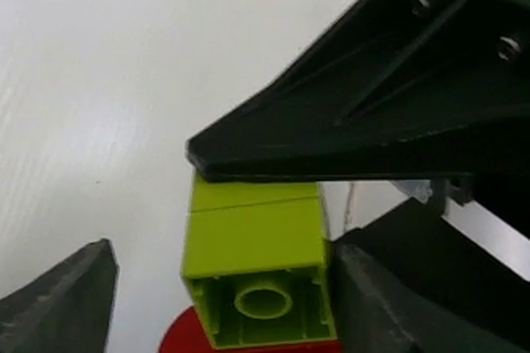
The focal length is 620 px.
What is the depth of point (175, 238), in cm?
35.6
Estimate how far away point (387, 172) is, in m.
0.142
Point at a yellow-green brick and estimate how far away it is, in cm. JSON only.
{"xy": [257, 246], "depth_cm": 13.8}
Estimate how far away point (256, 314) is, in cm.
14.7
